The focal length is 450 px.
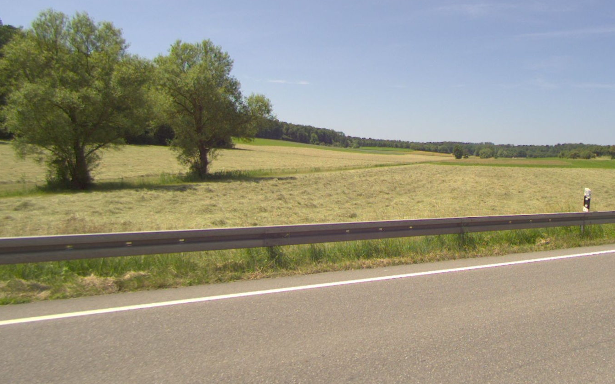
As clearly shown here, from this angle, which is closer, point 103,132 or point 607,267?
point 607,267

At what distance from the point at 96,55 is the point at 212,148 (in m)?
19.9

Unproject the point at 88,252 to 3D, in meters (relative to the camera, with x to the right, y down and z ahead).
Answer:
(-2.73, 0.72, 5.94)

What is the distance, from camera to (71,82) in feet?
110

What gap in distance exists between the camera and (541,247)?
8921 millimetres

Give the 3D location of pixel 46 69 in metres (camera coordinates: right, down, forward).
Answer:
(-17.76, -8.11, 32.15)

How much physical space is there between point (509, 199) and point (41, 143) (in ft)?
117

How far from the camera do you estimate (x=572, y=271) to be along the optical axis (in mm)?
6771

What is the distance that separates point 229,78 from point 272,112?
228 inches

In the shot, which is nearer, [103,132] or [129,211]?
[129,211]

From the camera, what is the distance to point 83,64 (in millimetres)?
35633

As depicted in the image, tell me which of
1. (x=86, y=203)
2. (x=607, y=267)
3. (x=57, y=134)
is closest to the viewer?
(x=607, y=267)

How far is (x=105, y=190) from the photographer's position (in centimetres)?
2910

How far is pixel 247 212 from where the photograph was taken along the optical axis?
23365 millimetres

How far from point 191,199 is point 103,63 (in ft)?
46.3

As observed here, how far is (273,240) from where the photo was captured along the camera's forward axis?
6.99 m

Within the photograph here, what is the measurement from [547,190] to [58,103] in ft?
145

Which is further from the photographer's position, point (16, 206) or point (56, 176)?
point (56, 176)

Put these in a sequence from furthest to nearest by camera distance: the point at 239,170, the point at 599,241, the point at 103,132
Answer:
1. the point at 239,170
2. the point at 103,132
3. the point at 599,241

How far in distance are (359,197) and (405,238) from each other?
897 inches

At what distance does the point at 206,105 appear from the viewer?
156 feet

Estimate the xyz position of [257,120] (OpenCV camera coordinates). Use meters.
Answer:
(-5.55, -7.73, 51.05)

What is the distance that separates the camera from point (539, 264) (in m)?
7.26
